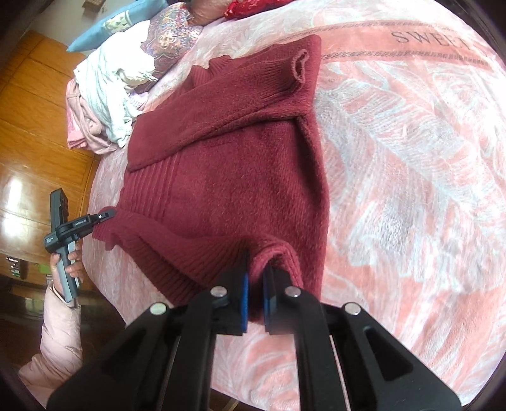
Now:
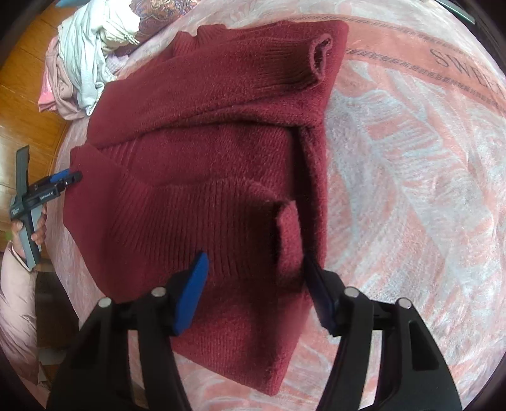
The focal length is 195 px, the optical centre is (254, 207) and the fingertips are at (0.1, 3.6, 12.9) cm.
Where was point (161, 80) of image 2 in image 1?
[190, 105]
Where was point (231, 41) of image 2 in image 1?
[239, 68]
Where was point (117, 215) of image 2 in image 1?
[168, 212]
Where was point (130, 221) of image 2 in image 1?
[180, 214]
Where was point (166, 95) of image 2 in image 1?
[198, 115]
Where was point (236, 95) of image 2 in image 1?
[251, 105]
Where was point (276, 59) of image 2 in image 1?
[273, 76]
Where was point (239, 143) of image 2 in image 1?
[259, 136]
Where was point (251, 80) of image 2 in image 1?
[259, 94]
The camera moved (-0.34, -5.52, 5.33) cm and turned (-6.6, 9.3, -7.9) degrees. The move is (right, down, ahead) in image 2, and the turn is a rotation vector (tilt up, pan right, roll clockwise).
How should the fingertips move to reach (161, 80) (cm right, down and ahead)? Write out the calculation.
In image 1: (190, 105)
Lens distortion: too large to triangulate
Depth by eye ≈ 20.4 cm
Right of the camera ≈ -12.9 cm
Down from the camera ≈ -17.6 cm
Offset = (right, down, depth) − fingertips = (-12.9, -17.6, 20.4) − (0.1, 3.6, 12.9) = (-13.0, -21.2, 7.5) cm
Between the fingers? no
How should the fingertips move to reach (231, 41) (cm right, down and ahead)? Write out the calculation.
In image 1: (239, 68)
Lens distortion: too large to triangulate
Depth by eye ≈ 17.0 cm
Right of the camera ≈ -2.8 cm
Down from the camera ≈ -20.1 cm
Offset = (right, down, depth) − fingertips = (-2.8, -20.1, 17.0) − (0.1, 3.6, 12.9) = (-2.9, -23.7, 4.1) cm
Between the fingers? no
